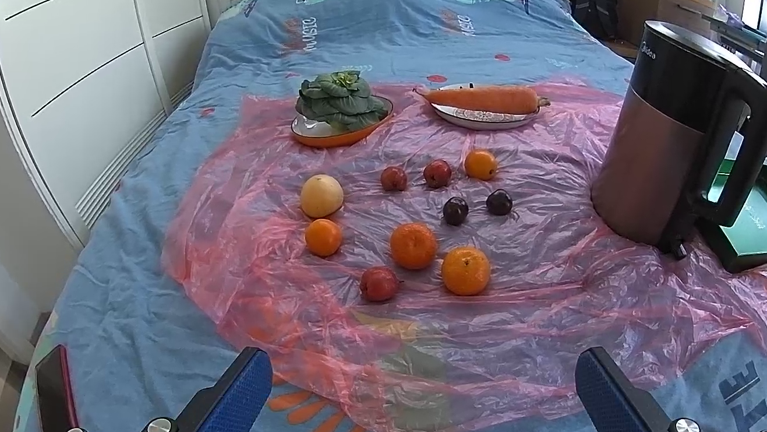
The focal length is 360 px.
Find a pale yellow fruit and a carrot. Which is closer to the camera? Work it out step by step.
Pale yellow fruit: pixel (320, 196), depth ≈ 39.5 cm
Carrot: pixel (501, 99), depth ≈ 54.2 cm
Compare the depths: 39.5 < 54.2
Answer: pale yellow fruit
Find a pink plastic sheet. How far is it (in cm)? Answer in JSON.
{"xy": [430, 364], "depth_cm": 27.1}
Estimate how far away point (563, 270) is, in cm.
33.1
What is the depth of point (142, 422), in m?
0.229
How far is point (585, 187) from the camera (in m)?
0.427
